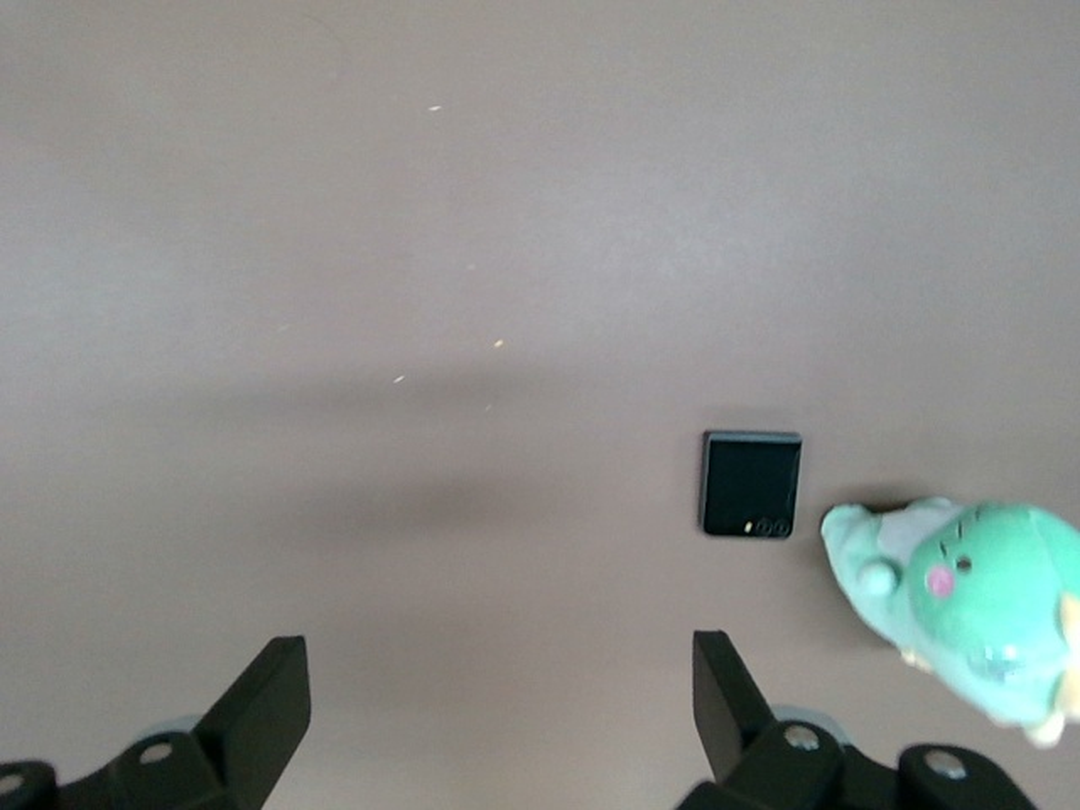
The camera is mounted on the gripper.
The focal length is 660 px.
- Any idea how wide the phone is in mm? Digits only.
= 72
- How far is the phone from me, looking through this camera in mm? Digits only.
= 501
